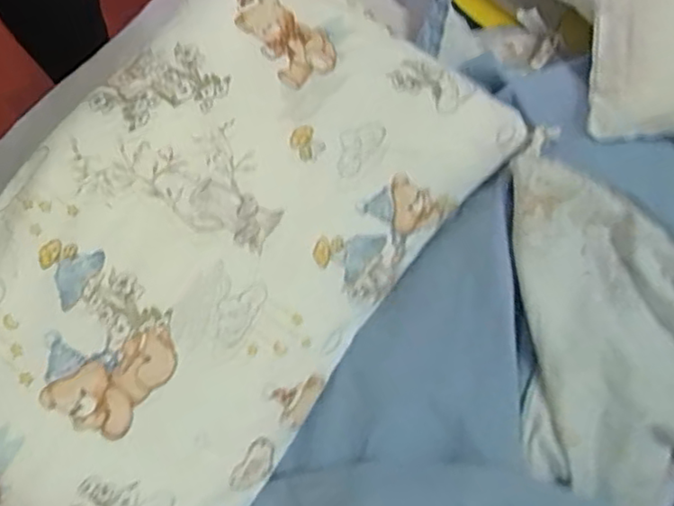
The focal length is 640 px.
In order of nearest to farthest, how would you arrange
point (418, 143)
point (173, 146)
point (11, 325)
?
point (11, 325), point (173, 146), point (418, 143)

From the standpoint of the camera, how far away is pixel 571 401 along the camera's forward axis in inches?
18.43

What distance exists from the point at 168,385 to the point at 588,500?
29.0 cm

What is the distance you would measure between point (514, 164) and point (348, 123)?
128 millimetres

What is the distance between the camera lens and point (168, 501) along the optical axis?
0.412m

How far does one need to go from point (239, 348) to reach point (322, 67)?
0.218 meters

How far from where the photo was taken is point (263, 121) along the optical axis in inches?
18.19

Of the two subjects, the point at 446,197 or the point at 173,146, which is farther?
the point at 446,197

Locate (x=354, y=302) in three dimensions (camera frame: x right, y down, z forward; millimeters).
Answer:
(10, 34, 479)

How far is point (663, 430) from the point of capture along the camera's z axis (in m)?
0.479

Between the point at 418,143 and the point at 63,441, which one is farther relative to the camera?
the point at 418,143

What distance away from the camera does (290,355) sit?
45.1 centimetres

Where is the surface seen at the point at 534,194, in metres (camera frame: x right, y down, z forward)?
(0.139, -0.045, 0.488)

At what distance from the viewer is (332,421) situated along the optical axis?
0.488 m

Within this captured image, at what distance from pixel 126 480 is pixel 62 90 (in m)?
0.364

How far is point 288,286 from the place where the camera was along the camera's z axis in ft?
1.486

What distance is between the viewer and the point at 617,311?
47.4cm

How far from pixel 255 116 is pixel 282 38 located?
6.9 centimetres

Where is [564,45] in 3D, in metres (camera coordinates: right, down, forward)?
(0.203, -0.191, 0.607)

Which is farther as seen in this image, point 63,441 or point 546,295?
point 546,295

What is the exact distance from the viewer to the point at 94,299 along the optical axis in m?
0.410

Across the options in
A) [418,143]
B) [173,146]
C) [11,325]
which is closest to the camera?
[11,325]

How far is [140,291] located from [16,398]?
0.331 ft
